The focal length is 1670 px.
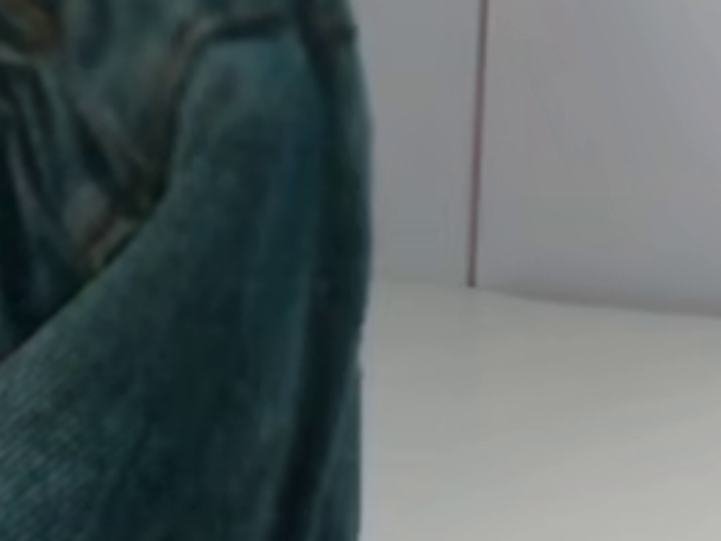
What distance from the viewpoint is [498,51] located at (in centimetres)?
106.5

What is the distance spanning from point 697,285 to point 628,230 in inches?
2.07

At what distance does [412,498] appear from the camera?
2.103 ft

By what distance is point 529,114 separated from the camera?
3.484 feet

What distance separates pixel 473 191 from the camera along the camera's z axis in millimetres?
1085

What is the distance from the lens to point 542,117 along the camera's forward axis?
105.8 centimetres

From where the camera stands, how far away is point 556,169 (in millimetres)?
1059

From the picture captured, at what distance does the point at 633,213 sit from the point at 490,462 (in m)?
0.376

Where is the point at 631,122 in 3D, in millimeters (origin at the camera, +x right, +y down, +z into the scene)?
(162, -89, 1035)

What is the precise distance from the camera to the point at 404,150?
1.101 meters

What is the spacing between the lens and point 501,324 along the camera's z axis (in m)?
0.995

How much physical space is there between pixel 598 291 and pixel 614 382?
206 millimetres

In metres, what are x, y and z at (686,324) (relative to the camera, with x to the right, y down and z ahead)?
(0.189, 0.032, 1.009)

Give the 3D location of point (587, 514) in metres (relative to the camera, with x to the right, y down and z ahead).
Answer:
(0.083, 0.090, 0.629)

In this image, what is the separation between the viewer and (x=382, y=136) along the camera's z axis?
3.635 ft

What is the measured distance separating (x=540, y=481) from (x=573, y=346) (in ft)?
0.896
